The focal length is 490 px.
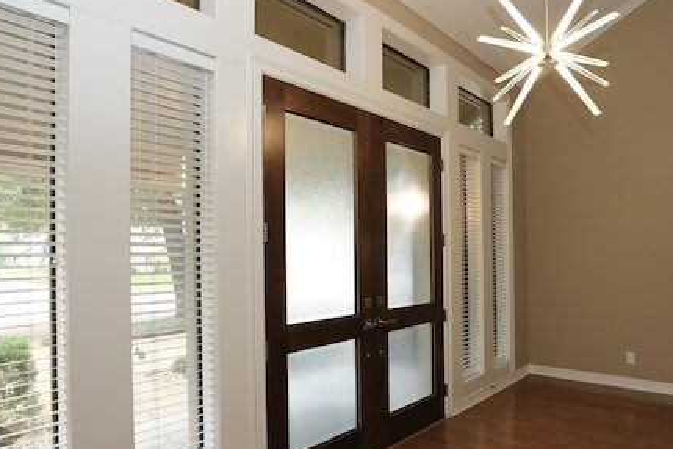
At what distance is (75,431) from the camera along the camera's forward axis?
6.31 ft

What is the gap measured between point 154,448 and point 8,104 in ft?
4.92

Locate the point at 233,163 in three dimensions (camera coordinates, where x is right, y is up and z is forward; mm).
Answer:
(-502, 300, 2515)

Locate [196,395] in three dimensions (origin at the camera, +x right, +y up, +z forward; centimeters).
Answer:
(-66, -82, 235)

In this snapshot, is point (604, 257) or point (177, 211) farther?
point (604, 257)

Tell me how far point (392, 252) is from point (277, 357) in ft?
4.19

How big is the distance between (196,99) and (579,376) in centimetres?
458

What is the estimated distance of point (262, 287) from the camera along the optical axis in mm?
2592

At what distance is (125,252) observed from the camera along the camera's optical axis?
2.11 metres

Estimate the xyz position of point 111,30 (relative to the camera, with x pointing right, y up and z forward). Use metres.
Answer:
(-0.90, 0.78, 2.11)

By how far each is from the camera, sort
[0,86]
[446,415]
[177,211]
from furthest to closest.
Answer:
[446,415] > [177,211] > [0,86]

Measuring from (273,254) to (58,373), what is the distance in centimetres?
111

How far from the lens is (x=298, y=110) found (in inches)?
112

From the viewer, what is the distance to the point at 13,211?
1.88 meters

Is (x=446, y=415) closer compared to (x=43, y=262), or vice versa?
(x=43, y=262)

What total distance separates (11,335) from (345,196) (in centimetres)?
190

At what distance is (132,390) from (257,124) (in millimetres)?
1403

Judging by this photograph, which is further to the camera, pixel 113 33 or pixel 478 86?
pixel 478 86

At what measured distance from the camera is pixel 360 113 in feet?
10.7

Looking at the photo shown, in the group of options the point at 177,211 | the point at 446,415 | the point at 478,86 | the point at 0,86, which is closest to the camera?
the point at 0,86

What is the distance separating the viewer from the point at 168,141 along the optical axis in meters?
2.32

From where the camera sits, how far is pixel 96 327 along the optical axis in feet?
6.56

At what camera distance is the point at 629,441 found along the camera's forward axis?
10.7 feet
